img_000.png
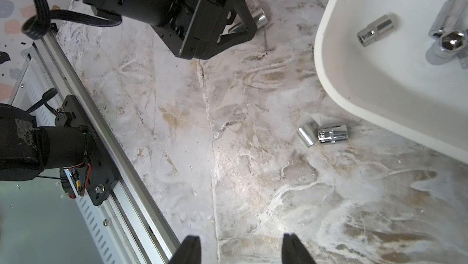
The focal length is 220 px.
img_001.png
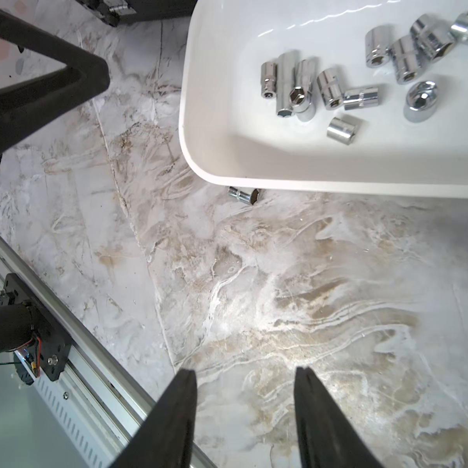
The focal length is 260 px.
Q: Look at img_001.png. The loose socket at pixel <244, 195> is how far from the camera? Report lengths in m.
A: 0.249 metres
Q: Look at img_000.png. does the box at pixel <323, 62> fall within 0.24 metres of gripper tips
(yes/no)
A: yes
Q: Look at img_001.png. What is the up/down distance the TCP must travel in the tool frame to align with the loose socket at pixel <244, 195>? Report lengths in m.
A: up by 0.006 metres
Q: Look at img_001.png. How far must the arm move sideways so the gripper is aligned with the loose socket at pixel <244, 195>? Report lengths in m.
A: left by 0.004 metres
